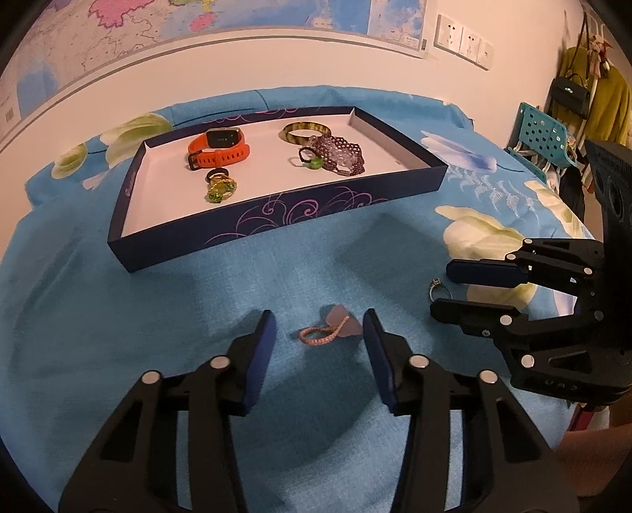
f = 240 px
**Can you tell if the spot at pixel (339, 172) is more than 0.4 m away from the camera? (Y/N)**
N

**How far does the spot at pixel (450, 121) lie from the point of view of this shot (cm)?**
It's roughly 47.7 cm from the lens.

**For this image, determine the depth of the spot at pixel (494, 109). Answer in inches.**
Close to 21.0 in.

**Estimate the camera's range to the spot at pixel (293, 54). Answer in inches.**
Around 11.4 in.

